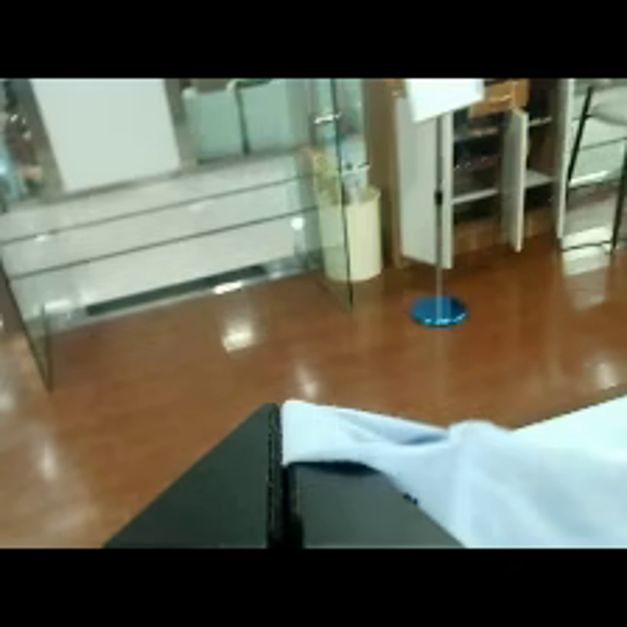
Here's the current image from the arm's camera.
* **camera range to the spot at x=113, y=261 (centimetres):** 224
